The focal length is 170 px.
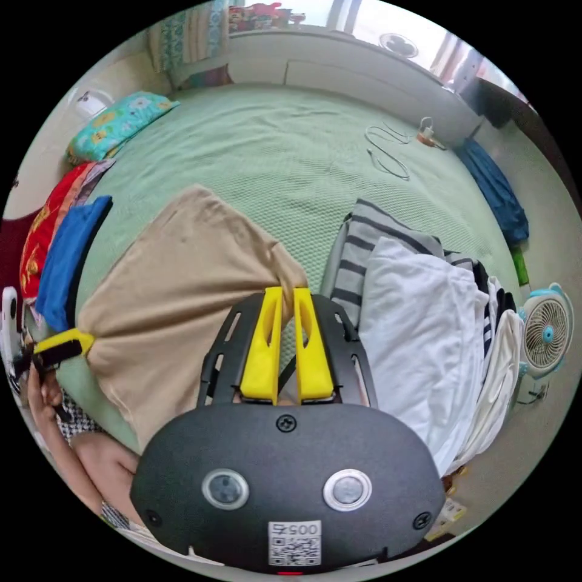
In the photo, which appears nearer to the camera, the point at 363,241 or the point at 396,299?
the point at 396,299

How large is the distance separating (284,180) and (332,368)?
0.258 metres

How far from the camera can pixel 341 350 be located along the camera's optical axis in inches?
2.89

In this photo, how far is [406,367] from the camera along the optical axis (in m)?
0.130

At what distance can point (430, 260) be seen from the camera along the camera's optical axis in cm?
13.9

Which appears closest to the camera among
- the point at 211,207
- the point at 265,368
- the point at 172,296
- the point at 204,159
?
the point at 265,368

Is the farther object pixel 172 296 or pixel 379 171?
pixel 379 171

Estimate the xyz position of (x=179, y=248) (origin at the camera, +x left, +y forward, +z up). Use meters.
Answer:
(0.138, 0.176, 0.056)

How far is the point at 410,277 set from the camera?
13.2 centimetres

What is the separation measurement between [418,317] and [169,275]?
0.261 metres

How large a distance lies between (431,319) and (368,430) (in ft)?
0.480

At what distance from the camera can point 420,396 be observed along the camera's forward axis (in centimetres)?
12.5

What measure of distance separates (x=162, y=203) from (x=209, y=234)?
13.1 centimetres

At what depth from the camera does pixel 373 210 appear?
0.180 m

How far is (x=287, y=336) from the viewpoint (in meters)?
0.168

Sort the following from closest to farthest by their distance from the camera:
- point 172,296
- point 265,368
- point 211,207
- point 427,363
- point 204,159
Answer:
point 265,368 < point 427,363 < point 172,296 < point 211,207 < point 204,159

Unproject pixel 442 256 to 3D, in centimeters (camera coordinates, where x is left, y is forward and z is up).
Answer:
(-21.1, 17.9, 5.3)

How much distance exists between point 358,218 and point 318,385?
0.595 ft

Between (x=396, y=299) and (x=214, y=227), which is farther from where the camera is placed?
(x=214, y=227)

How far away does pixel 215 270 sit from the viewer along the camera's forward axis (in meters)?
0.165

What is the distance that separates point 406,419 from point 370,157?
0.468 metres

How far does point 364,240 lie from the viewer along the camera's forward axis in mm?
170

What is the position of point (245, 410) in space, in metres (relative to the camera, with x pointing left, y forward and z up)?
(0.015, 0.047, -0.038)
